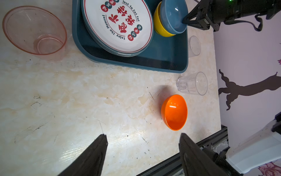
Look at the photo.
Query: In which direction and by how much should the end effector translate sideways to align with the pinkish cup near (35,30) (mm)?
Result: Around 227 millimetres to the left.
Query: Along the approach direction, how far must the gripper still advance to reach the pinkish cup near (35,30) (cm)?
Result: Around 17.8 centimetres forward.
